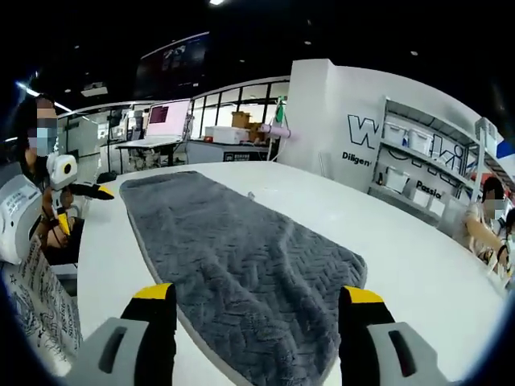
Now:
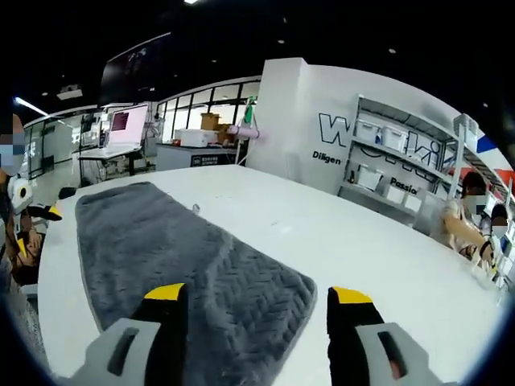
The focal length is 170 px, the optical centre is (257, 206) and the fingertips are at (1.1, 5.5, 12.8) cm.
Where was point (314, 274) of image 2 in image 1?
[361, 254]
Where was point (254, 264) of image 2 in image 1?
[315, 242]
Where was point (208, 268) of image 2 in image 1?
[280, 242]
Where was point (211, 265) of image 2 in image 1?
[281, 240]
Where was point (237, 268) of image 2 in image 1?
[302, 244]
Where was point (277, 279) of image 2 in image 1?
[335, 254]
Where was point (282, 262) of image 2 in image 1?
[336, 242]
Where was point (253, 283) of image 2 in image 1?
[318, 256]
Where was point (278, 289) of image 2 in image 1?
[337, 262]
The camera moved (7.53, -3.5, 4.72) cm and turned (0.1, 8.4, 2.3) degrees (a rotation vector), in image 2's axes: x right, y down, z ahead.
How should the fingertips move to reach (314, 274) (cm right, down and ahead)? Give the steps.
Match in image 1: (361, 254)
Lens distortion: significant, but it mostly cancels in the depth
With the camera's turn undone = (361, 254) rotated by (-0.1, -8.4, -2.3) degrees = (331, 247)
Disparity in y = 247 - 274 = -27 px
Pixels from centre = 247 - 206 = 41 px
Depth = (focal length * move down - pixels from centre * move ahead) / disparity = (170 * (-3.5) - 41 * 4.72) / (-27) = (-595 - 193.52) / (-27) = -788.52 / (-27) = 29.2 cm
Right of the camera ≈ 10.8 cm
Down from the camera ≈ 13.0 cm
From the fingertips = (right, down, depth) - fingertips = (10.8, 13.0, 29.2) - (1.1, 5.5, 12.8) = (9.7, 7.5, 16.4) cm
Between the fingers? no
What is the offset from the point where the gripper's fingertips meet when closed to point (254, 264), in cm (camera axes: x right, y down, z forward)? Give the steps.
Match in image 1: (315, 242)
Lens distortion: too large to triangulate
Depth ≈ 28.5 cm
Right of the camera ≈ -0.6 cm
Down from the camera ≈ 10.3 cm
From the fingertips = (right, down, depth) - fingertips = (-0.6, 10.3, 28.5) - (1.1, 5.5, 12.8) = (-1.7, 4.8, 15.7) cm
Between the fingers? no
